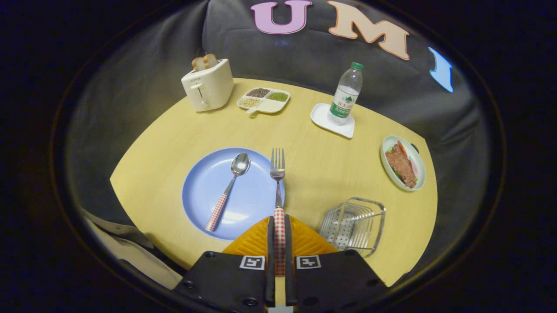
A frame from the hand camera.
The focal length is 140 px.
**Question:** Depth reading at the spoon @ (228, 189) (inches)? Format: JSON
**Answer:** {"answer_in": 10.6}

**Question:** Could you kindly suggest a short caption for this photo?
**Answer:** A robot's-eye view of a table laid for a meal.

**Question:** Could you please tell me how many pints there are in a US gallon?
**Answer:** There are 8 US pints in a US gallon.

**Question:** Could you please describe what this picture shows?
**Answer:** A wide-angle view shows a gripper over a pale wooden table set with tableware, a toaster, a bottle, a wire basket and small dishes of food, with large colourful letters on the dark fabric behind it.

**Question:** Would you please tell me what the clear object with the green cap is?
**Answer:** It is a plastic bottle with a label on it.

